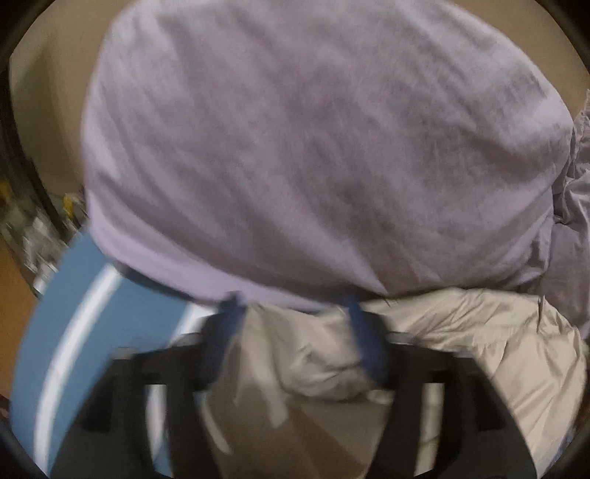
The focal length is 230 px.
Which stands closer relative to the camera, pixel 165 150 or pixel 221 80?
pixel 221 80

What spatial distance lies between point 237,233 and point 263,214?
2.8cm

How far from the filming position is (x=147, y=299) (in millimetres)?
201

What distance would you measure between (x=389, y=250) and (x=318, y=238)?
55 millimetres

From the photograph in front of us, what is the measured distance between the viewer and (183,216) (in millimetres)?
162

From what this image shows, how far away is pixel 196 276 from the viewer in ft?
0.653

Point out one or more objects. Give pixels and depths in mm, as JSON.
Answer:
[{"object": "big lilac pillow", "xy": [313, 147], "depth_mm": 126}]

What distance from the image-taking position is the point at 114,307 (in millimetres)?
184

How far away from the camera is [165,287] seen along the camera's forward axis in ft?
0.703

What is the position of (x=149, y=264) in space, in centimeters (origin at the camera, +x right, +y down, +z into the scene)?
(-14.2, 2.4, 19.1)

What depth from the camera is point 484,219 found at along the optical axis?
134mm

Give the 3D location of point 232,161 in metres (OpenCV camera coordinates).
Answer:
(-0.039, -0.050, 0.135)

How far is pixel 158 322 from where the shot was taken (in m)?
0.188

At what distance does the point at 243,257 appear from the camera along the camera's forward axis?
179 millimetres

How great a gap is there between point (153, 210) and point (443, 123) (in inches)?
8.91

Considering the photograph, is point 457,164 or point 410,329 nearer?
point 457,164

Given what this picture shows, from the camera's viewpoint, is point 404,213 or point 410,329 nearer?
point 404,213

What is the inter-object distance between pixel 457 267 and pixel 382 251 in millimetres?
82
